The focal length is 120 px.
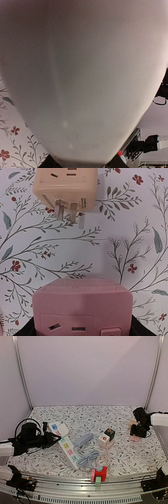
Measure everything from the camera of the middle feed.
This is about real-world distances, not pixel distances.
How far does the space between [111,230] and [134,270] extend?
0.058 meters

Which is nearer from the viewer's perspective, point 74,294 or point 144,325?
point 74,294

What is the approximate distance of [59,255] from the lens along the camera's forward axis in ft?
0.464

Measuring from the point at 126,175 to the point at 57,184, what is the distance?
0.364 ft

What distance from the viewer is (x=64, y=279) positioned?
13.3 cm

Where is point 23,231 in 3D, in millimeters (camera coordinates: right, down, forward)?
(-79, -27, 142)

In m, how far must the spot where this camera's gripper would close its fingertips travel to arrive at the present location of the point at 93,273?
0.056

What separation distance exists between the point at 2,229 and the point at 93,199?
13.4 centimetres

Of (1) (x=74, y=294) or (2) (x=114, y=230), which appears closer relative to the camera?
(1) (x=74, y=294)

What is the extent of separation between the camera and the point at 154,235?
13.8 centimetres

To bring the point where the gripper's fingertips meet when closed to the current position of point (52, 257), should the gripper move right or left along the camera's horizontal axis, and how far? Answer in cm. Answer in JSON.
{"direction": "left", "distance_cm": 3.7}

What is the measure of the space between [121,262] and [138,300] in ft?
0.195

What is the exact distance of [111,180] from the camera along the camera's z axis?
0.138 metres

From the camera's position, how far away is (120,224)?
139mm

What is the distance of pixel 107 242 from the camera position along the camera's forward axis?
0.459ft

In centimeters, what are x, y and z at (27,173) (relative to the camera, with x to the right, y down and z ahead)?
(-8.6, -11.9, 14.0)

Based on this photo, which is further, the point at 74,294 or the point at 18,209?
the point at 18,209

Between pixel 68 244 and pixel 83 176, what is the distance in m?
0.080

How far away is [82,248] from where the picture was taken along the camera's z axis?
0.141 meters

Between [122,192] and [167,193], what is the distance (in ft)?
0.260

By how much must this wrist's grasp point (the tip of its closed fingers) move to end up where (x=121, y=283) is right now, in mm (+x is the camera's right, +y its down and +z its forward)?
(48, -12, 47)

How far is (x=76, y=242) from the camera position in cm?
14.1

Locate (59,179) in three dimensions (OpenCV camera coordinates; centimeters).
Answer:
(-1.9, -5.9, 8.4)

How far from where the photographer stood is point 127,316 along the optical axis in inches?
2.29

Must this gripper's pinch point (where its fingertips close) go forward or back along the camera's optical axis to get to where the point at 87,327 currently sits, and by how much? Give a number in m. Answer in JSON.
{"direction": "back", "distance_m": 0.036}
